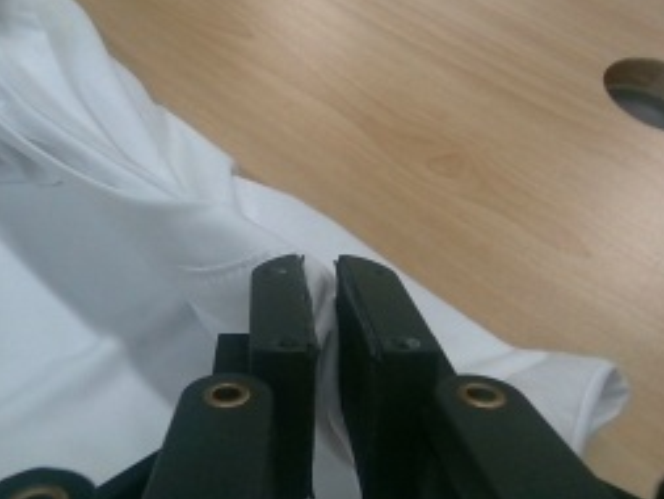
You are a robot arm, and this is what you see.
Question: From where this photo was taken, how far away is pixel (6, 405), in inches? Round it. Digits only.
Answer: 6

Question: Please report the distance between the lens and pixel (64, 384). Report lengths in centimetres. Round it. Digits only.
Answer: 15

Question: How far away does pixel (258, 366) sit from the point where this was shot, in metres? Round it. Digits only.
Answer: 0.07

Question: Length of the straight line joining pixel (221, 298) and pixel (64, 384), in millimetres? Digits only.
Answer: 60

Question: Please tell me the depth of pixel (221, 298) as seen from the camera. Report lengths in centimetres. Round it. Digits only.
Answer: 13

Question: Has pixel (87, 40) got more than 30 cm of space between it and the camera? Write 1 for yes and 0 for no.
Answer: 0

